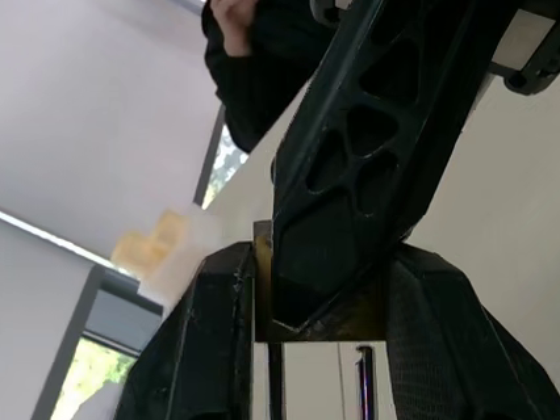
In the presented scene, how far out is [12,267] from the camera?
0.834 metres

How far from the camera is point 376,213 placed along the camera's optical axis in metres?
0.092

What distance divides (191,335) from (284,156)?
4.4 centimetres

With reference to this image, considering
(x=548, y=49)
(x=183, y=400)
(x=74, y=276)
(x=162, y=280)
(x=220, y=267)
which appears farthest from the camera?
(x=74, y=276)

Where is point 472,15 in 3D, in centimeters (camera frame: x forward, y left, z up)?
(9.1, -3.3, 3.4)

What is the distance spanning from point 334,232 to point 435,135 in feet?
0.079

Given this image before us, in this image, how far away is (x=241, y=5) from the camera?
88.4 centimetres

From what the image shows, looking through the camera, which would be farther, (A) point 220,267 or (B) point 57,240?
(B) point 57,240

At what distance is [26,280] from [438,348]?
88.5 centimetres

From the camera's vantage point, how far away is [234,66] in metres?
0.923

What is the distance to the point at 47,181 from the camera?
3.141 feet

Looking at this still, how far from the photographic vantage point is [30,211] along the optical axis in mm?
913

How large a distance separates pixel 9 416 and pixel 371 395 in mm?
758

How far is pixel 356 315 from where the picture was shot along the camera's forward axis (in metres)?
0.096

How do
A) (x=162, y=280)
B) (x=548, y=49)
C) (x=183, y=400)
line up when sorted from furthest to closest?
(x=162, y=280), (x=548, y=49), (x=183, y=400)

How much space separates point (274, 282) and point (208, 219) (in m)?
0.588

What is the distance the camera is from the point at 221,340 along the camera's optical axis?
6.8 cm

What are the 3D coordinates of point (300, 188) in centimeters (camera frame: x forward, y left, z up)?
(9.6, -0.4, 0.4)

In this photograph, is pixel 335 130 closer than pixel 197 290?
No

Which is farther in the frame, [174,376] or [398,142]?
[398,142]

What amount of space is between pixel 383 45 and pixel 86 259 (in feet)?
2.916

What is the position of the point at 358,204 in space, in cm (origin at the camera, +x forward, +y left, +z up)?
(9.3, -1.4, 0.1)

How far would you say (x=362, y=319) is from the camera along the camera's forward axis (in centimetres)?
9.6
